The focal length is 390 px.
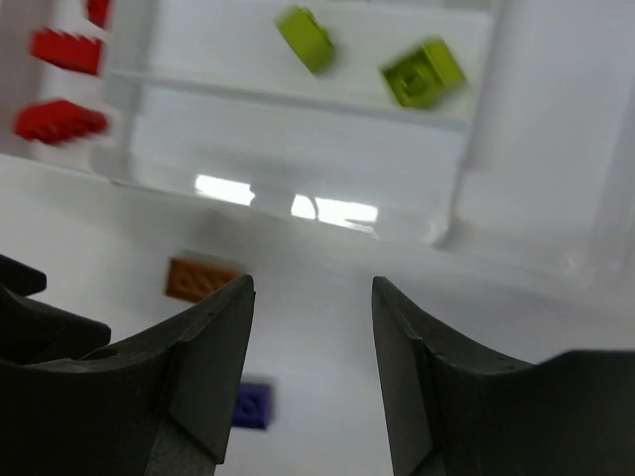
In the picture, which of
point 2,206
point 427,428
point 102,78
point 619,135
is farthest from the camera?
point 2,206

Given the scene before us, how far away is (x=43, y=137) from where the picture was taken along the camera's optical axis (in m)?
0.316

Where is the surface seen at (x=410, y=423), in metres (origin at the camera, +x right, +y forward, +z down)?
(0.018, 0.081, 0.040)

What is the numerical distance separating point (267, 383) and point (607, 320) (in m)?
0.240

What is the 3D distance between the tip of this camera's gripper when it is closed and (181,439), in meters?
0.078

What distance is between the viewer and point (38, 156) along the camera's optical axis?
1.135 ft

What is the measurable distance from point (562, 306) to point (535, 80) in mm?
150

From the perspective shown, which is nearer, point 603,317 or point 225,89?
point 603,317

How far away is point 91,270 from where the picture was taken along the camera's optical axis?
336mm

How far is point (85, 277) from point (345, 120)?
0.856 ft

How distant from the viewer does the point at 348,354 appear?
0.939ft

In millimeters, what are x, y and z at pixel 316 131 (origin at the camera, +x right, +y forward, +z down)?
(-8, 286, -76)

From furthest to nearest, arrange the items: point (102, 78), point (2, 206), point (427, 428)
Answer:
1. point (2, 206)
2. point (102, 78)
3. point (427, 428)

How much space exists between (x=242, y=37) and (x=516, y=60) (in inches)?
7.84

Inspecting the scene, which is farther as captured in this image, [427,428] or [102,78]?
[102,78]

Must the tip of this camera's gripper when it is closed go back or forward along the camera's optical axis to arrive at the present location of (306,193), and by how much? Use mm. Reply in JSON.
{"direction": "forward", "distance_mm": 140}

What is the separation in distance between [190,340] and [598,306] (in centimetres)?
26.4

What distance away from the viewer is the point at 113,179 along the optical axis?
0.302 meters

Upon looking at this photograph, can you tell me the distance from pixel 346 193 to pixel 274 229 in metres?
0.062

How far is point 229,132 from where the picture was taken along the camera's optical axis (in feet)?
0.991

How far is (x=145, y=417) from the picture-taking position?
2.50 inches

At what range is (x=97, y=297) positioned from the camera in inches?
13.20

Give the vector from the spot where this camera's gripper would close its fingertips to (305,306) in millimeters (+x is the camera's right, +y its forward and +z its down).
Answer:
(-10, 144, 35)

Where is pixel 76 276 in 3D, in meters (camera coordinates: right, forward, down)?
(-0.220, 0.340, 0.036)

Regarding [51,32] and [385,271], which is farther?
[51,32]

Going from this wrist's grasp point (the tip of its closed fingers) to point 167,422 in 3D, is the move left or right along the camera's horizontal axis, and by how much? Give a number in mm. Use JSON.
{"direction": "left", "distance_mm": 24}

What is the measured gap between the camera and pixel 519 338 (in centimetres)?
25.9
